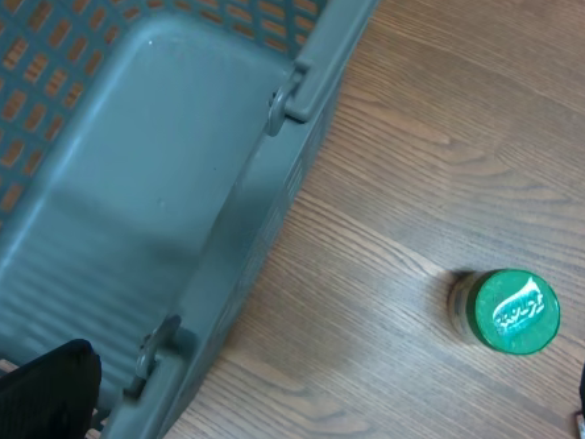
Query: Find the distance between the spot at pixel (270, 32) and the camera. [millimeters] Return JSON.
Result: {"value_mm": 403}
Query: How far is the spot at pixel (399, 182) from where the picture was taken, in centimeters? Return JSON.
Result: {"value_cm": 42.4}
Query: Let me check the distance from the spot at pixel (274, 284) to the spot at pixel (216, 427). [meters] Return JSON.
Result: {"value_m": 0.142}
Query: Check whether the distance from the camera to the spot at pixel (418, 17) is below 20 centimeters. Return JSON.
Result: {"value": false}
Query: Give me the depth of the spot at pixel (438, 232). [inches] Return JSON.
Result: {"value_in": 16.2}
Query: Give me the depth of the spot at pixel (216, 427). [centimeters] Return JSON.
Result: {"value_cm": 40.5}
